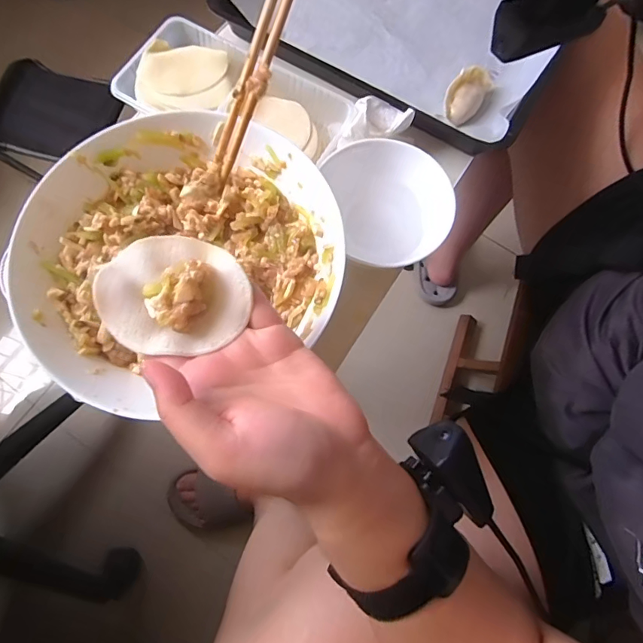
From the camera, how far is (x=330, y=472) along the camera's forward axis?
0.203 meters

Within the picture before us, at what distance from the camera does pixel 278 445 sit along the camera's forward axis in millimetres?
193

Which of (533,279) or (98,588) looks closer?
(533,279)

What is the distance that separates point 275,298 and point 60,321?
0.148m

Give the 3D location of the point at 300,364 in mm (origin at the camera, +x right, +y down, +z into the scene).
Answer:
(-11, 23, 239)

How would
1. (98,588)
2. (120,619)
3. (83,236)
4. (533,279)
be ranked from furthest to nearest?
(120,619) > (98,588) > (533,279) > (83,236)

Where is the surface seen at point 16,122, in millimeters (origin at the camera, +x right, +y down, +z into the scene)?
(-508, -332, 729)

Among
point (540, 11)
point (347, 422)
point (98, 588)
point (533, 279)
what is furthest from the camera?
point (98, 588)

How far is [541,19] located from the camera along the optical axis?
27.5 centimetres

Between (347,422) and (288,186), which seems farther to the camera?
(288,186)

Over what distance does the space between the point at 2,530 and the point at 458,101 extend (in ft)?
3.076

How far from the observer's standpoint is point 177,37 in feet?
1.372

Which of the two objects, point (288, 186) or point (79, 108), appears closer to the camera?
point (288, 186)

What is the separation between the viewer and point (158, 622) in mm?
767

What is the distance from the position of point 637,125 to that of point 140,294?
572 millimetres

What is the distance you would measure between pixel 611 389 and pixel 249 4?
19.24 inches

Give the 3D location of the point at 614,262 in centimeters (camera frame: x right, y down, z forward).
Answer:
(28.3, -5.7, 43.0)

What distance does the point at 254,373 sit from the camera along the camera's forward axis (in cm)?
23.4

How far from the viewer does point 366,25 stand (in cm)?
45.0

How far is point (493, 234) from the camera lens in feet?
3.188

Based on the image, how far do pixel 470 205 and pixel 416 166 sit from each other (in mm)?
445

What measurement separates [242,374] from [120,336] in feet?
0.214

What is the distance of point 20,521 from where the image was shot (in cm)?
78.3
